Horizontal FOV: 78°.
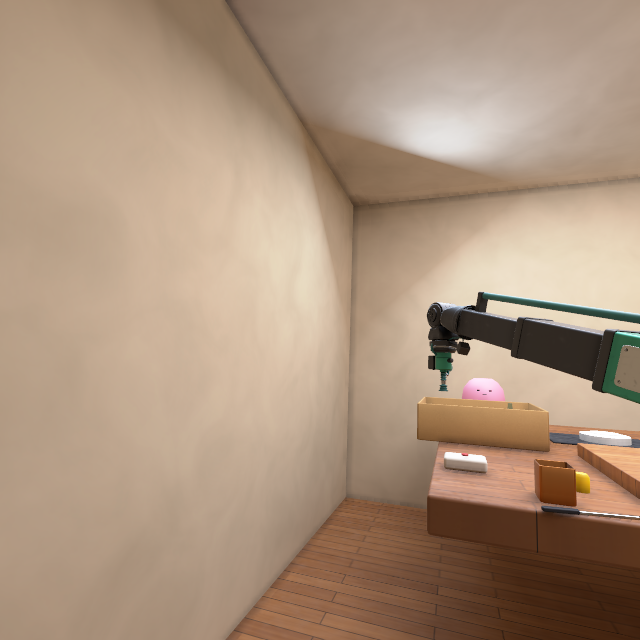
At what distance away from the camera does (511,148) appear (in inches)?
94.59

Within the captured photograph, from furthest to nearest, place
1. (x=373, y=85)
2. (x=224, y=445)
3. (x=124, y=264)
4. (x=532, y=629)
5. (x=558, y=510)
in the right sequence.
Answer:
(x=373, y=85) > (x=532, y=629) > (x=224, y=445) > (x=124, y=264) > (x=558, y=510)

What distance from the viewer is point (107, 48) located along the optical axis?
0.98m

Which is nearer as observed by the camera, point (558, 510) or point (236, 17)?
point (558, 510)

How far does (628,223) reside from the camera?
8.820ft

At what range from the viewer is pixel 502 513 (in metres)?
0.94

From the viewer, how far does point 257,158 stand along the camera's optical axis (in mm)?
1722

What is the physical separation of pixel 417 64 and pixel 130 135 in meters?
1.36

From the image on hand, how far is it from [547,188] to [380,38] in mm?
1907

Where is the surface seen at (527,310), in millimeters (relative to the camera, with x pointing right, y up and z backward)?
(1502, 69, -2828)

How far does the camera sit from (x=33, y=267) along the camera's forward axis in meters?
0.80

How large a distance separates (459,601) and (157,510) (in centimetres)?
145.7

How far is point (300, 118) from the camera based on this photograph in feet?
7.16

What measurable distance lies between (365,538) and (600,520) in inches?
69.40

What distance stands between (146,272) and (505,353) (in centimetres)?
256.1

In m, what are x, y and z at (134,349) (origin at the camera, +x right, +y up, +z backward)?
(-0.502, -0.080, -1.057)

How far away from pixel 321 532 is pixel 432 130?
250.4 centimetres

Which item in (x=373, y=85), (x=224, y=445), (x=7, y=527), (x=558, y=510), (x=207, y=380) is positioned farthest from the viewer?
(x=373, y=85)

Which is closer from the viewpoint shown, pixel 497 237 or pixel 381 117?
pixel 381 117

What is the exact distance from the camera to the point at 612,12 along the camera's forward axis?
147.4 centimetres

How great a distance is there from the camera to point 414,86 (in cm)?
190.0

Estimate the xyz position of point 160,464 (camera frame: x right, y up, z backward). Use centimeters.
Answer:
(-46.9, -42.5, -114.9)

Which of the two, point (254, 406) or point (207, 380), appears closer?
point (207, 380)
